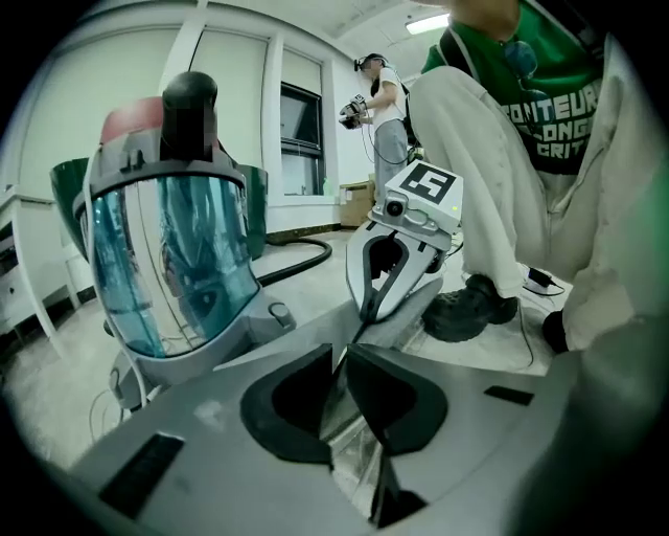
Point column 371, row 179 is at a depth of 156.1 centimetres.
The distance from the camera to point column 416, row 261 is 15.1 centimetres.
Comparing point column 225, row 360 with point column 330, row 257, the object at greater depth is point column 330, row 257.
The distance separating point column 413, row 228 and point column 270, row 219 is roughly 148.3 centimetres.
